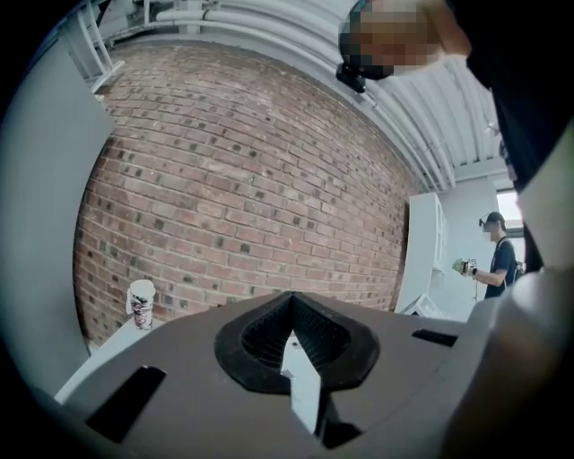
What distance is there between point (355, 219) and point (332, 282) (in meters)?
0.403

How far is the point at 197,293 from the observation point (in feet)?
1.446

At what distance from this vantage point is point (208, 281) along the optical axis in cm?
46.2

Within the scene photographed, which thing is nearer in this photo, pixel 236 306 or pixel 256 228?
pixel 236 306

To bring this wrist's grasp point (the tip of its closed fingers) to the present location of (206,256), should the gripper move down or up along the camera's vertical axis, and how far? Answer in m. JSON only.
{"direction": "down", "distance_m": 0.058}

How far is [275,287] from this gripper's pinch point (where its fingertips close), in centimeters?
51.1

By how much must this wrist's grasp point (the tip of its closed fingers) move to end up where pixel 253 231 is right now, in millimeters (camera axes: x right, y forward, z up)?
(-159, 432, 38)

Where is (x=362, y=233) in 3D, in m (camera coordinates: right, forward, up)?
(0.461, 0.802, -0.036)

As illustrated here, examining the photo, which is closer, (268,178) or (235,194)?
(235,194)

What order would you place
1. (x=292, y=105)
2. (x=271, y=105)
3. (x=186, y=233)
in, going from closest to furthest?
(x=186, y=233)
(x=271, y=105)
(x=292, y=105)

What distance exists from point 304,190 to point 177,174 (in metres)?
0.563

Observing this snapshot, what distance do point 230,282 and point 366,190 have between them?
959 millimetres

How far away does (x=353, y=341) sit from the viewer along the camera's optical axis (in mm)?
46

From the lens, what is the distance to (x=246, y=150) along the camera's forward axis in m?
0.536

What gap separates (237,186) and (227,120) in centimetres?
33.9

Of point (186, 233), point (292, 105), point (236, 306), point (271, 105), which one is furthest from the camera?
point (292, 105)

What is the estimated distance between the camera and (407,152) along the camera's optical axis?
1.182 metres

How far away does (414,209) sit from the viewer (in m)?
0.980

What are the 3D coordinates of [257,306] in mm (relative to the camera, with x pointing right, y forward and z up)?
(-22, 84, -54)

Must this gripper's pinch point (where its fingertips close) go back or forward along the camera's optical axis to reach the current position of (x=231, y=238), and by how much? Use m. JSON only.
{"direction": "forward", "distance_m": 0.397}

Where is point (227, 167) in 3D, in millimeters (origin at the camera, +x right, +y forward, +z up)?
(-261, 505, 253)

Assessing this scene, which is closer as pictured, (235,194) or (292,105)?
(235,194)

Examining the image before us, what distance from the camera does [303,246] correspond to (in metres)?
0.631

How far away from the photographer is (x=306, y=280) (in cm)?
63.0

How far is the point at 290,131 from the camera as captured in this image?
626 millimetres

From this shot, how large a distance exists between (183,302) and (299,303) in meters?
0.586

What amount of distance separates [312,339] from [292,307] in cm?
3.0
